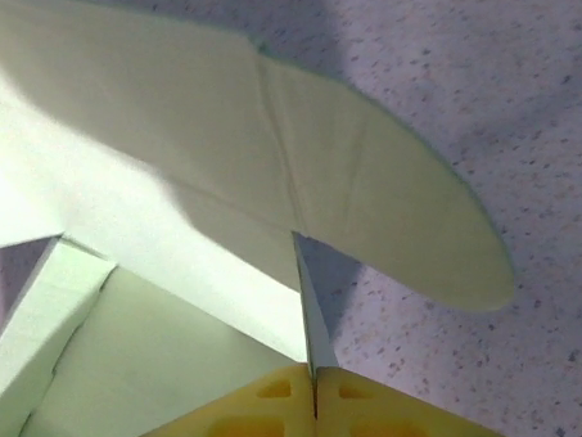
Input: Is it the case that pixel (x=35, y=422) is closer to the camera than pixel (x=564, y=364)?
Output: no
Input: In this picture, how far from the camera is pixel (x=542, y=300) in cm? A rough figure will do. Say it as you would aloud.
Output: twenty-two centimetres
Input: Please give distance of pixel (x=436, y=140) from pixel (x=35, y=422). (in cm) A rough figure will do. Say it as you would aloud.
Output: twenty-four centimetres
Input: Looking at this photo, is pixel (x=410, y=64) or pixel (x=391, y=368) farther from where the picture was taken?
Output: pixel (x=410, y=64)
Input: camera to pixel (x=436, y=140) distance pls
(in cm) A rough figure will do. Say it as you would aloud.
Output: twenty-five centimetres
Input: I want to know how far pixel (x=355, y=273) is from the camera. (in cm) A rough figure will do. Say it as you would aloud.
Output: twenty-four centimetres
